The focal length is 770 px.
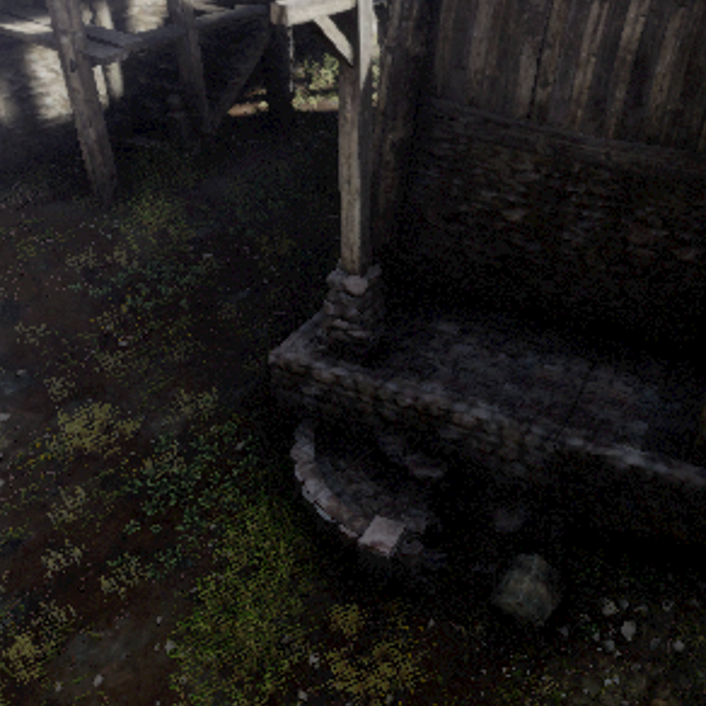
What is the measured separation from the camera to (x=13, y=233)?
43.4ft

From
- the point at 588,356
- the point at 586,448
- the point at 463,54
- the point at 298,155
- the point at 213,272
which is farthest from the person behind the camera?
the point at 298,155

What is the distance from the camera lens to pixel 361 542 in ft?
29.8

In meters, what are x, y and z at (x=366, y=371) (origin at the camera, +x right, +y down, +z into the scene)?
(0.25, 0.20, 10.33)

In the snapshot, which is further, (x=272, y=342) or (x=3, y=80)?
(x=3, y=80)

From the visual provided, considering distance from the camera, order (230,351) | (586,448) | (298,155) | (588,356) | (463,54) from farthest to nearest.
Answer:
(298,155)
(230,351)
(588,356)
(463,54)
(586,448)

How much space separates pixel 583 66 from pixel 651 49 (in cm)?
86

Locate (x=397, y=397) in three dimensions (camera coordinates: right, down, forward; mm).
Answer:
(639, 532, 9979)

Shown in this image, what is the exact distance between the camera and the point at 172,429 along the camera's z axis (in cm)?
1156

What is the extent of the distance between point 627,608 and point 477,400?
3.05 metres

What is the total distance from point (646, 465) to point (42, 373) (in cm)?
862

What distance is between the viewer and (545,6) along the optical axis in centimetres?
890

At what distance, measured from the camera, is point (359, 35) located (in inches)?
328

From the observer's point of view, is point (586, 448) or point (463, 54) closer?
point (586, 448)

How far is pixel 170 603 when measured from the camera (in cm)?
972

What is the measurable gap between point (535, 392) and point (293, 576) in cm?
368

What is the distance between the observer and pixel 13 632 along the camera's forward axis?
9.70m

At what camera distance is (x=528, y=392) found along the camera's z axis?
10009 millimetres

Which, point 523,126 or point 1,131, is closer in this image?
point 523,126

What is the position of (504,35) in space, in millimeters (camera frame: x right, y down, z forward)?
(1937, -4079, 9389)

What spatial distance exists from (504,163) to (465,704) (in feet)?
21.7

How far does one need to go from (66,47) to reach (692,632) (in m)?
12.0

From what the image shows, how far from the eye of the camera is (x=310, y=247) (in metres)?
14.3
